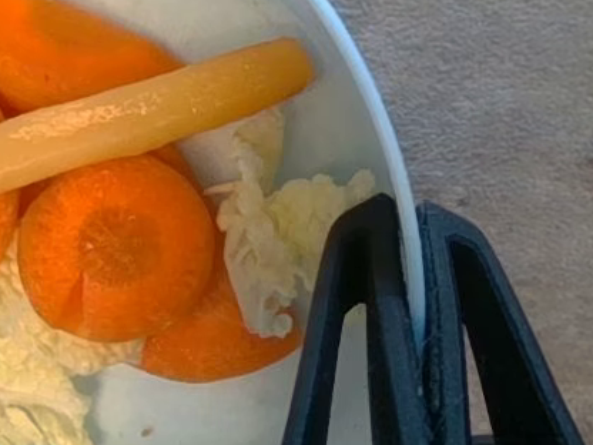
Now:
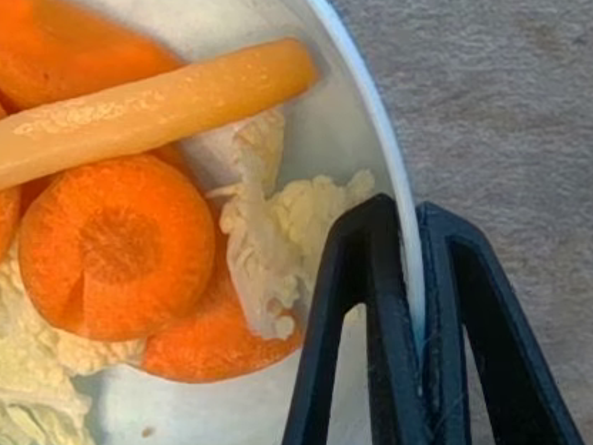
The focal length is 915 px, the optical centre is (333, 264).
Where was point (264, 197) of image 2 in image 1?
moved
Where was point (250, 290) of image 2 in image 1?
moved
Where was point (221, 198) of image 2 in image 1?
moved
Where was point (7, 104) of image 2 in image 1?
moved
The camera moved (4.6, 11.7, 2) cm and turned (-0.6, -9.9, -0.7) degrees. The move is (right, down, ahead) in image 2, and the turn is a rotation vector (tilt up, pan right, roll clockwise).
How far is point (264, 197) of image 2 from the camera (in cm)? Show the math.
In image 1: it moved, so can't triangulate
Depth by eye ≈ 14.5 cm
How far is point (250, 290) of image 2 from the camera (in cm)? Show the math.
In image 1: it moved, so can't triangulate
Depth by eye ≈ 14.2 cm
